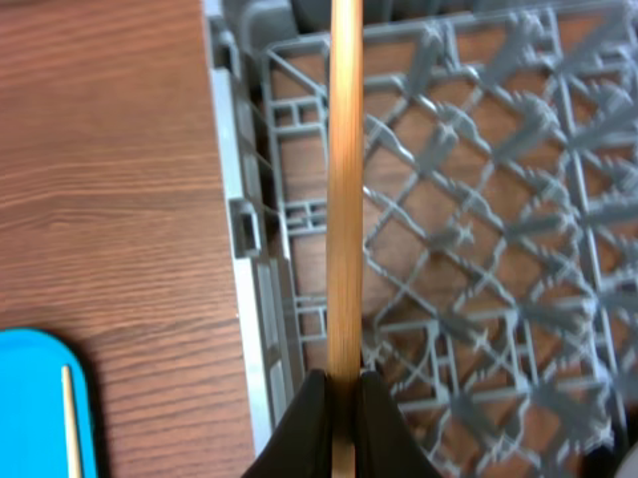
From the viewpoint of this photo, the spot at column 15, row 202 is 329 mm away.
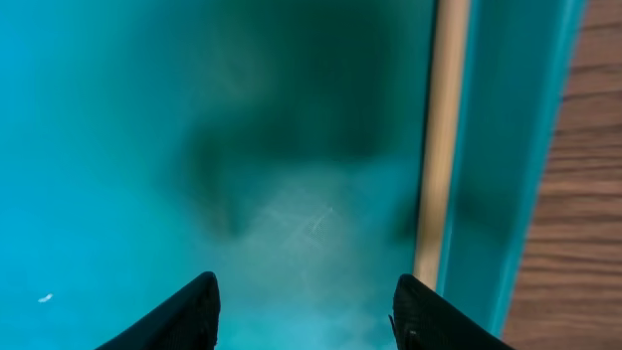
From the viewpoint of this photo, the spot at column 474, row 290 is 106 mm away.
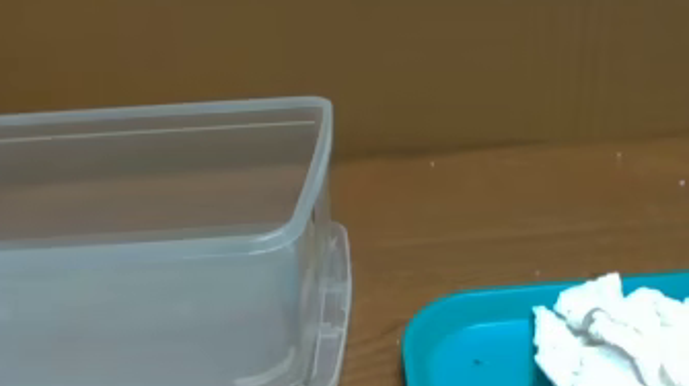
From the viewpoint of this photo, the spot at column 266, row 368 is 334 mm away.
